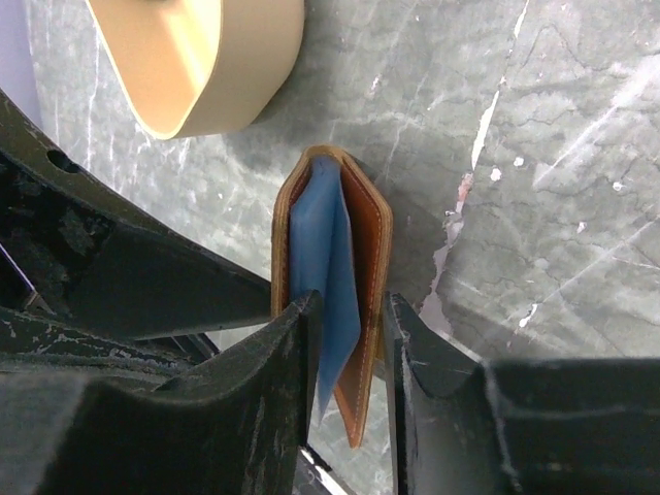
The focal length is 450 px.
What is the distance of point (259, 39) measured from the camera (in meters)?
0.17

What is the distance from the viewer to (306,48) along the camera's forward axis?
18.8 cm

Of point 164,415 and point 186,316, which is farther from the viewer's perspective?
point 186,316

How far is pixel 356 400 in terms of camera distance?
6.79 inches

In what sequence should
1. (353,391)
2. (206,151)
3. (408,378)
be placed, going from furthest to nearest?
(206,151) → (353,391) → (408,378)

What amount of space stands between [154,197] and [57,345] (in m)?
0.26

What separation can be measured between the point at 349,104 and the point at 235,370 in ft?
0.42

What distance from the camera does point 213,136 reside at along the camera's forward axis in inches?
10.23

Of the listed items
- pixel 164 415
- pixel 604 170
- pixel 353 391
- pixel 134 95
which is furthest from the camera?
pixel 134 95

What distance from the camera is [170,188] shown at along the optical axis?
0.32 m

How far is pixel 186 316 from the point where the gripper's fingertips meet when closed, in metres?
0.06

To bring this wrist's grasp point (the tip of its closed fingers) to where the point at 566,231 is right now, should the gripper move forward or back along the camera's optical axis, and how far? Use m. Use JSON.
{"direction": "back", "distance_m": 0.021}

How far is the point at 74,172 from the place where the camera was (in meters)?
0.14

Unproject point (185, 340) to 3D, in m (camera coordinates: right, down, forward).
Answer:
(-0.110, 0.071, 0.352)

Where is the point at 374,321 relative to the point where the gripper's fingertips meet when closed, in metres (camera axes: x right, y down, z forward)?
(0.009, 0.008, 0.011)

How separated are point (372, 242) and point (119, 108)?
0.28 metres

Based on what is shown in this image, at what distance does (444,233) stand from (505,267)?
0.083ft

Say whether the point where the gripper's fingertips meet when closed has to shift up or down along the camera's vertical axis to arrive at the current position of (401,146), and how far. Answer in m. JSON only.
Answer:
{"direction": "up", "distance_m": 0.055}

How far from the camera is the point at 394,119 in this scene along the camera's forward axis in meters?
0.17

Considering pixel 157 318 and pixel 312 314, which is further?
pixel 157 318

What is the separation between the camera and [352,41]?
17.0 cm

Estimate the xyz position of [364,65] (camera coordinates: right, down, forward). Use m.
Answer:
(0.013, -0.069, 0.168)

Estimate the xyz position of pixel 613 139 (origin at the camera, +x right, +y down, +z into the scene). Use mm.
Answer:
(76, -29, 113)

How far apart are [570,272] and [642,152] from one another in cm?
4.0

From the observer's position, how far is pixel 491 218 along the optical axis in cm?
14.5

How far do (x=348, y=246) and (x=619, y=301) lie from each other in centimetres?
8.5
